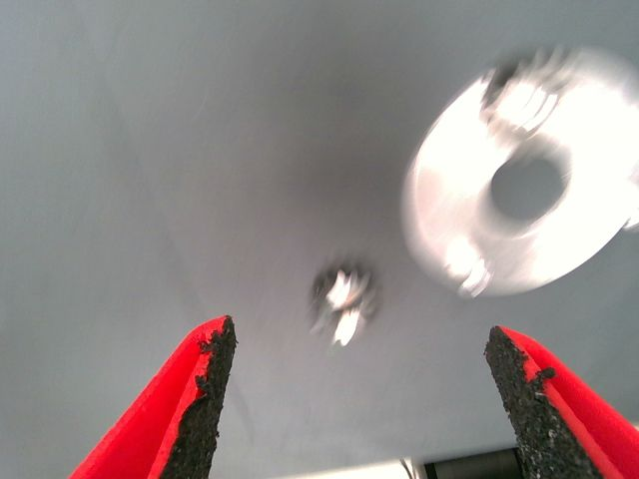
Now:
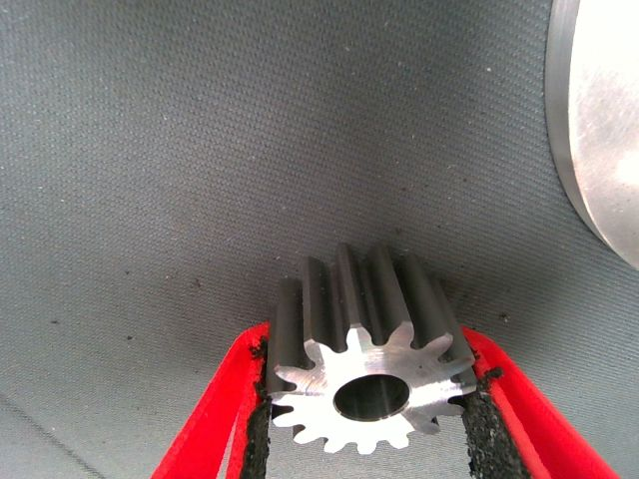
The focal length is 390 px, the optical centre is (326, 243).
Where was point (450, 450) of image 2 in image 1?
[385, 372]
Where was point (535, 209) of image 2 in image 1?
[402, 257]
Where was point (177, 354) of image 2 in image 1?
[267, 310]
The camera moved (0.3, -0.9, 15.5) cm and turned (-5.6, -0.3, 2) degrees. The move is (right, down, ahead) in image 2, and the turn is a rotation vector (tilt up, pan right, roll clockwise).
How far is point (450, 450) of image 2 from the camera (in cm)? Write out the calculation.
Same point in image 1: (385, 372)
Lens distortion: small
Without the rotation = (385, 372) rotated by (5.6, 0.3, -2) degrees = (389, 329)
Shift in y = 329 - 450 = -121 px
Pixels from centre = 329 - 243 = 86 px
Depth = (focal length * move down - pixels from centre * move ahead) / shift = (390 * (-0.9) - 86 * 15.5) / (-121) = (-351 - 1333) / (-121) = -1684 / (-121) = 13.9 cm
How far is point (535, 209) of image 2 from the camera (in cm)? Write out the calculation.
Same point in image 1: (402, 257)
Lens distortion: small
Without the rotation = (402, 257) rotated by (5.6, 0.3, -2) degrees = (404, 216)
Shift in x = 404 - 535 = -131 px
Pixels from centre = 404 - 326 = 78 px
Depth = (focal length * move right - pixels from centre * move ahead) / shift = (390 * 0.3 - 78 * 15.5) / (-131) = (117 - 1209) / (-131) = -1092 / (-131) = 8.3 cm
